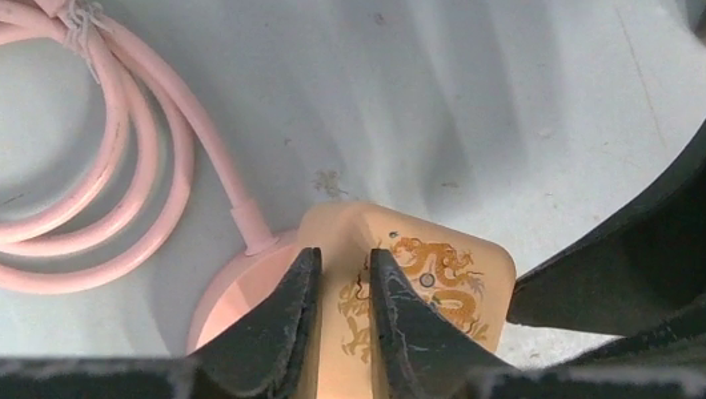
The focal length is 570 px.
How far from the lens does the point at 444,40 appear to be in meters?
0.247

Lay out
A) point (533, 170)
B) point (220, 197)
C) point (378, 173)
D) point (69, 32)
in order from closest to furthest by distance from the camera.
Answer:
point (69, 32), point (220, 197), point (378, 173), point (533, 170)

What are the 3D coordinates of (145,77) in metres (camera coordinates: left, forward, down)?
(0.074, 0.203, -0.043)

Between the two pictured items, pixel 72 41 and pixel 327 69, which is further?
pixel 327 69

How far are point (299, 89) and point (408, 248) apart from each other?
0.100m

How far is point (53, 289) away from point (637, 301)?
8.26 inches

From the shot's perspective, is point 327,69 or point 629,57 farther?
point 629,57

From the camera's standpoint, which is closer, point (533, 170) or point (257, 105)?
point (257, 105)

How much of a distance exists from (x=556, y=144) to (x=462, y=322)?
14.4 centimetres

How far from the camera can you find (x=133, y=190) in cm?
20.9

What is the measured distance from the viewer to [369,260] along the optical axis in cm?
14.0

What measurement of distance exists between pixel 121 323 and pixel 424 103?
0.495ft

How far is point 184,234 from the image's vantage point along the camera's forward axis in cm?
22.0

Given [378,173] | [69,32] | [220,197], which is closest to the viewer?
[69,32]

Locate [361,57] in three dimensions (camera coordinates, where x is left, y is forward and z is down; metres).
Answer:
(-0.004, 0.236, -0.059)

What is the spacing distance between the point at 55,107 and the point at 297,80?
0.089m

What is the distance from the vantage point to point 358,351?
15.2 centimetres

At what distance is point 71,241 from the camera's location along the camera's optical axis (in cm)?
20.4

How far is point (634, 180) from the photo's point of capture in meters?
0.289

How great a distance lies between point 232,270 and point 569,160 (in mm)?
167

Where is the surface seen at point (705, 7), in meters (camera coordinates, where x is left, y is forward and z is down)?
(-0.182, 0.292, -0.100)

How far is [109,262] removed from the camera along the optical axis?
0.210 m

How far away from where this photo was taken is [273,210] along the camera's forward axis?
0.756 feet
